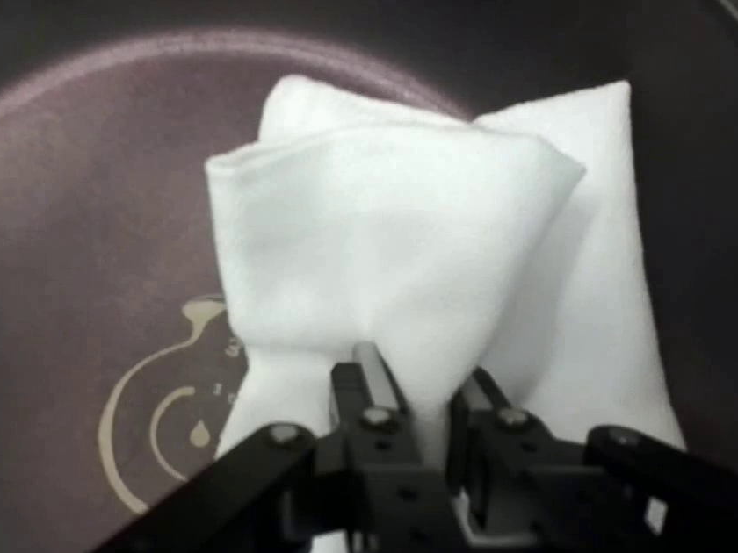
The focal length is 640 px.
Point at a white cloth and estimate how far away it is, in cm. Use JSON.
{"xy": [414, 235], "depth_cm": 14.8}
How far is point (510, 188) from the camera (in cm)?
13.9
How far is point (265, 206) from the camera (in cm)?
15.7
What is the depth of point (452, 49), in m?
0.177
